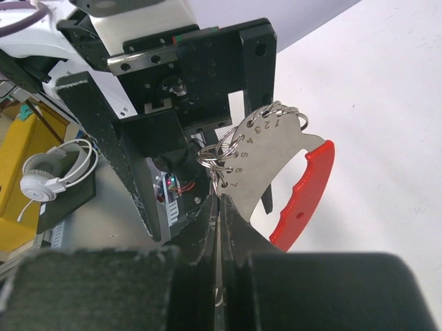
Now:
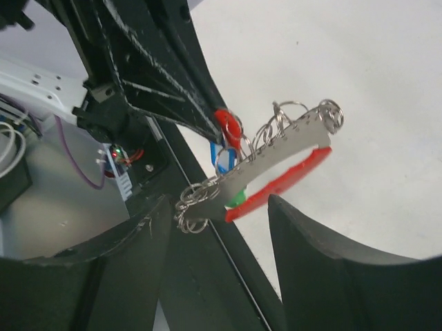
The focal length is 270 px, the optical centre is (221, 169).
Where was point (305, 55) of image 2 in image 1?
[360, 118]
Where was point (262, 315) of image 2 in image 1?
out of view
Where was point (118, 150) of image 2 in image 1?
[172, 179]
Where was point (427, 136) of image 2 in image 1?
out of view
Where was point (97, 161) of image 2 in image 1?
[153, 185]
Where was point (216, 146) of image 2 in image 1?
moved
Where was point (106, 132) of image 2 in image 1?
[167, 162]
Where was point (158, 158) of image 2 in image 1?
[206, 193]
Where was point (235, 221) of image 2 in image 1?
hidden
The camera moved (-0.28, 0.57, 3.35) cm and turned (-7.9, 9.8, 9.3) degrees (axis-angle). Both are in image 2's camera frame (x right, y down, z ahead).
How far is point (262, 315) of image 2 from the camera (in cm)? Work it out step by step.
In image 1: out of view, so can't triangulate
Estimated depth ≈ 35.2 cm
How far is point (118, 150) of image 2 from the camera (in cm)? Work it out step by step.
In image 1: (172, 179)
Lens distortion: small
Corrected for the turn = (172, 179) rotated by (7.9, -9.8, -9.3) degrees = (122, 153)
Shift in x = 122 - 118 = 4 px, too small to triangulate
Estimated depth ≈ 57.7 cm
